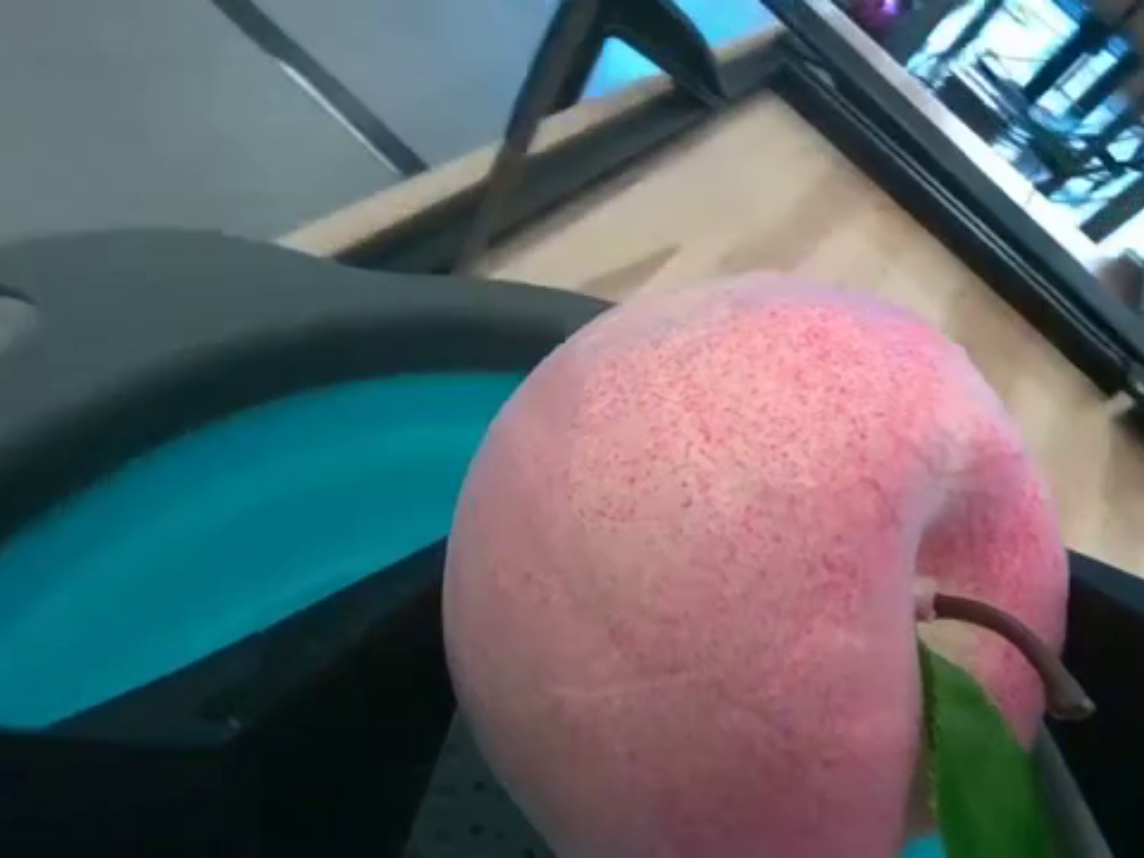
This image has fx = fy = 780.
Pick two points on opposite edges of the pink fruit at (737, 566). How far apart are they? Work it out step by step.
True size ≈ 6.7 cm
Edges: (446, 566), (1066, 566)
Size in pixels = 1066 - 446 = 620 px
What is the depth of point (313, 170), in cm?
132.8
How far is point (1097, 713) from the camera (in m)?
0.085
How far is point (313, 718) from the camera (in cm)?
6.6
